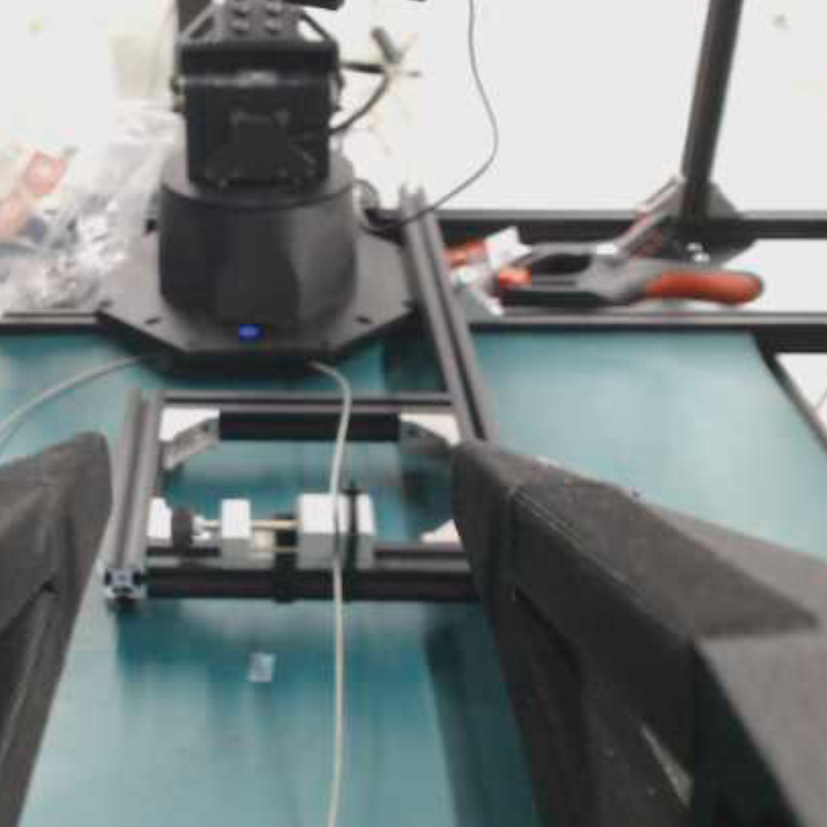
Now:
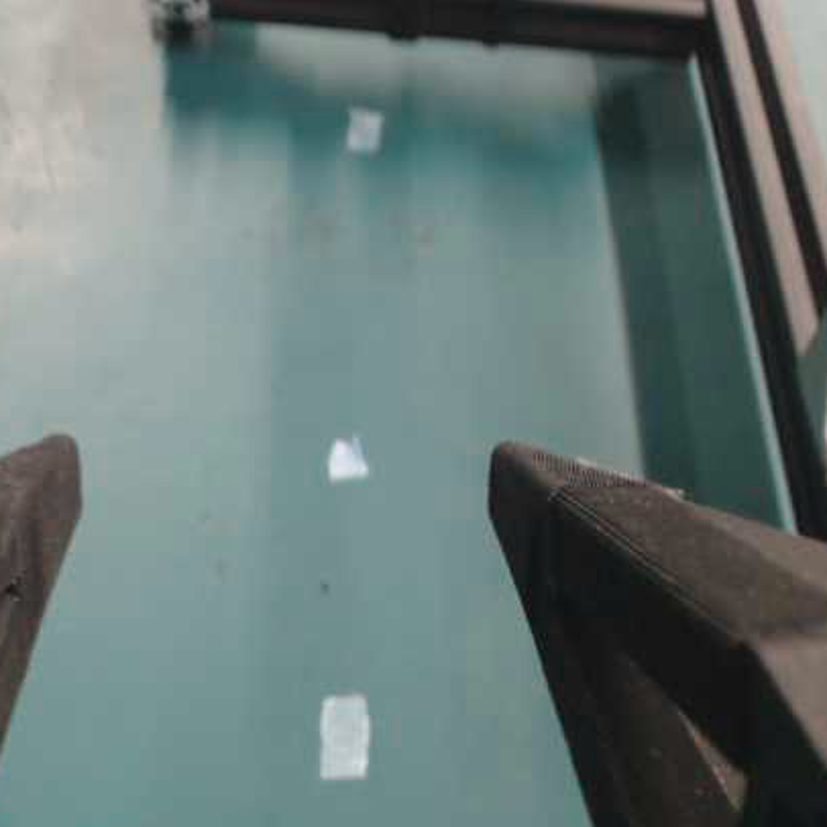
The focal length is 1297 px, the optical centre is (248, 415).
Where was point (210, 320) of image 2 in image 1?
[157, 817]
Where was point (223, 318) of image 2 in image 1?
[166, 815]
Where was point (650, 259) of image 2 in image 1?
[468, 748]
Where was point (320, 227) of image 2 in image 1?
[233, 742]
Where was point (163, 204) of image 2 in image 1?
[120, 734]
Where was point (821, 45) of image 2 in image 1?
hidden
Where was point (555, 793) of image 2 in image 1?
out of view
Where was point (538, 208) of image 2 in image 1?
[387, 716]
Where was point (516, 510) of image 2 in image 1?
on the gripper
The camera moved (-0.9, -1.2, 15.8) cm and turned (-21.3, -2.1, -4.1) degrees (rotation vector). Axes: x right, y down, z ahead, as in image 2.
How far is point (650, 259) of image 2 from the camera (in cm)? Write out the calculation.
In image 1: (468, 748)
Lens distortion: small
Without the rotation = (468, 748) rotated by (21.3, 2.1, 4.1) degrees = (504, 275)
Disparity in x = 504 - 650 = -146 px
Pixels from centre = 504 - 248 = 256 px
Depth = (focal length * move right - pixels from centre * move ahead) / disparity = (1297 * (-0.9) - 256 * 15.8) / (-146) = (-1167.3 - 4044.8) / (-146) = -5212.1 / (-146) = 35.7 cm
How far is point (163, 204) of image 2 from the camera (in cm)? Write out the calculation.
In image 1: (120, 734)
Lens distortion: small
Without the rotation = (120, 734) rotated by (21.3, 2.1, 4.1) degrees = (166, 237)
Disparity in y = 237 - 204 = 33 px
Pixels from centre = 237 - 415 = -178 px
Depth = (focal length * move down - pixels from centre * move ahead) / disparity = (1297 * (-1.2) - (-178) * 15.8) / 33 = (-1556.4 - (-2812.4)) / 33 = 1256 / 33 = 38.1 cm
